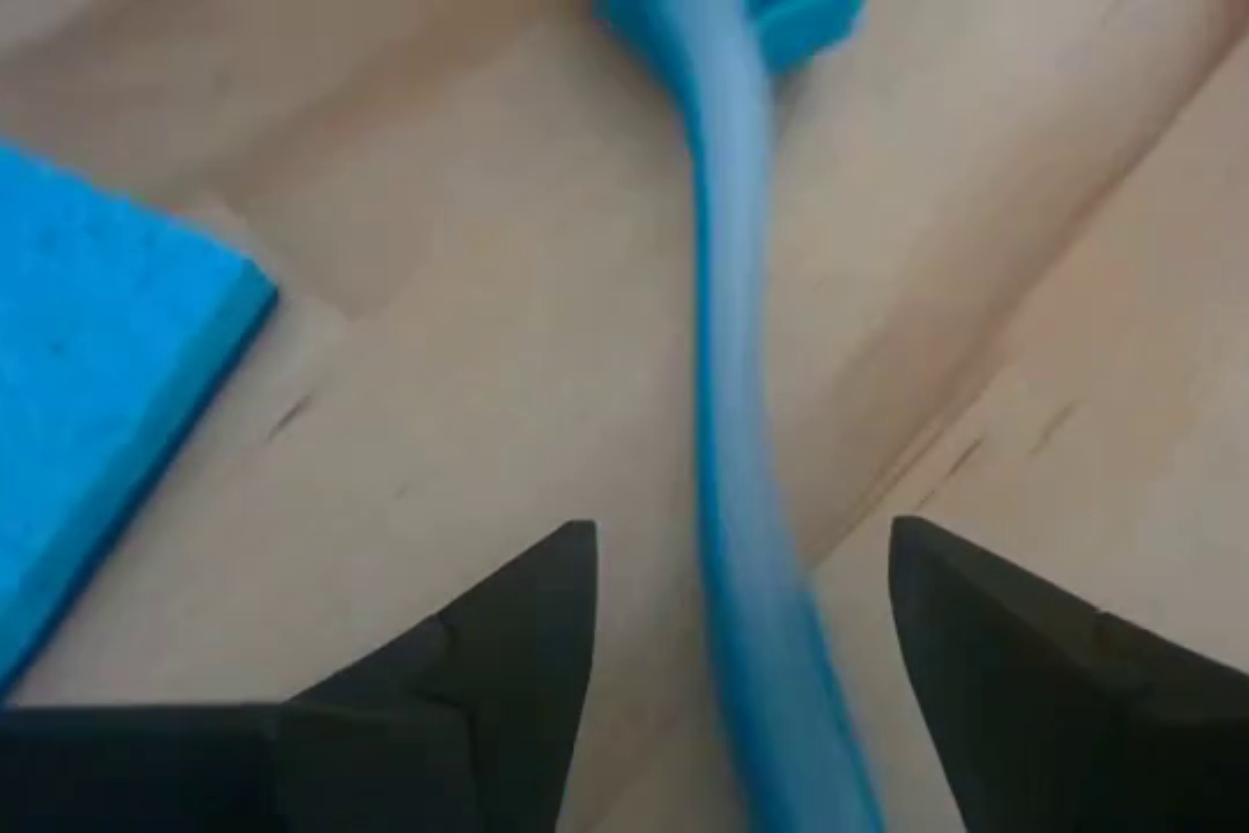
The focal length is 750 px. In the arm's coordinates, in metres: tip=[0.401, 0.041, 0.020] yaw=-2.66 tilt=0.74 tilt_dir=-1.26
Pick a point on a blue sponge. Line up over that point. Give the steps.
Blue sponge: at (107, 311)
Going straight down, the gripper lands at: (726, 567)
Error right in the picture ≈ -0.103 m
Error up in the picture ≈ 0.038 m
Picture right, in the arm's axes = (cos(yaw), sin(yaw)) = (cos(-2.66), sin(-2.66)) = (-0.886, -0.463)
Picture up, in the arm's axes = (-sin(yaw), cos(yaw)) = (0.463, -0.886)
Move = error right * picture right + error up * picture up = -0.103 * (-0.886, -0.463) + 0.038 * (0.463, -0.886) = (0.109, 0.014) m
Target = tip + move = (0.401, 0.041) + (0.109, 0.014) = (0.510, 0.055) m
Distance to move = sqrt(0.109^2 + 0.014^2) = 0.110 m
Lined up already (within 0.02 m)? 0.110 >= 0.02, so no
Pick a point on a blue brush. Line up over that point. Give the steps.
Blue brush: at (713, 42)
Going straight down, the gripper lands at: (726, 567)
Error right in the picture ≈ -0.002 m
Error up in the picture ≈ 0.104 m
Picture right, in the arm's axes = (cos(yaw), sin(yaw)) = (cos(-2.66), sin(-2.66)) = (-0.886, -0.463)
Picture up, in the arm's axes = (-sin(yaw), cos(yaw)) = (0.463, -0.886)
Move = error right * picture right + error up * picture up = -0.002 * (-0.886, -0.463) + 0.104 * (0.463, -0.886) = (0.050, -0.091) m
Target = tip + move = (0.401, 0.041) + (0.050, -0.091) = (0.451, -0.050) m
Distance to move = sqrt(0.050^2 + (-0.091)^2) = 0.104 m
Lined up already (within 0.02 m)? 0.104 >= 0.02, so no
